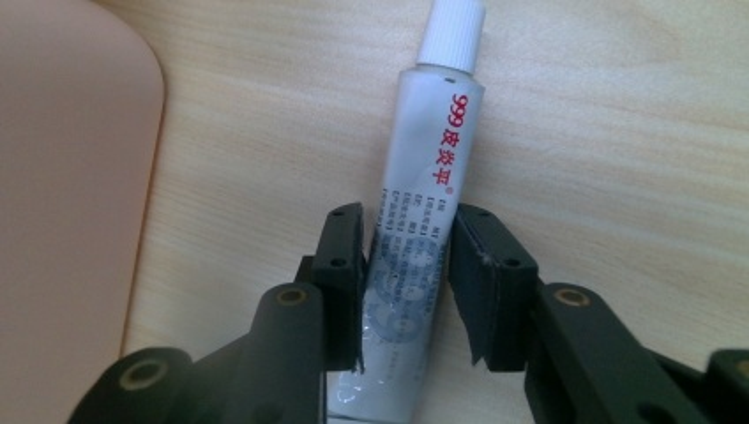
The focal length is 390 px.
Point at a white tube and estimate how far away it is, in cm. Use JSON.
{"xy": [373, 396], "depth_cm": 9.2}
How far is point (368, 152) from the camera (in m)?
0.11
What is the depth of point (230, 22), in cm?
11.3
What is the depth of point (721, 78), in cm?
9.5
